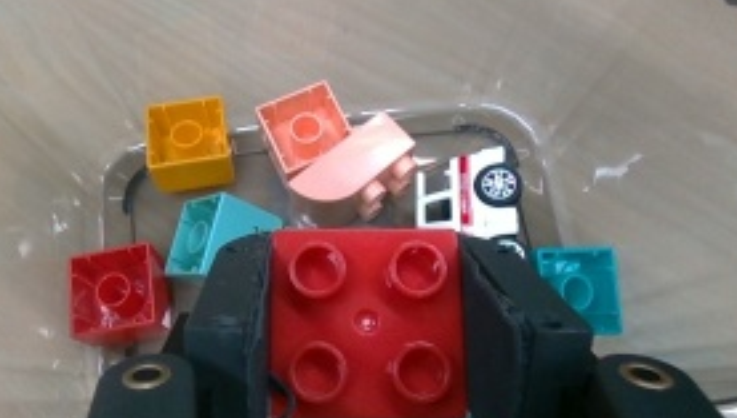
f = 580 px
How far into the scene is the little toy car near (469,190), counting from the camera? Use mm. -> About 213 millimetres.
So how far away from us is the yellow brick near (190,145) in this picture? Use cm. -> About 22.8 centimetres.
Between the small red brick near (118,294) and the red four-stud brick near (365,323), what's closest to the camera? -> The red four-stud brick.
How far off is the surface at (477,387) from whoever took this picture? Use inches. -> About 3.4 inches.
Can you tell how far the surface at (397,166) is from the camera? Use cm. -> About 22.4 centimetres.
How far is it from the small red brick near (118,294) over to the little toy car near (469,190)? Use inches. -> About 5.3 inches.
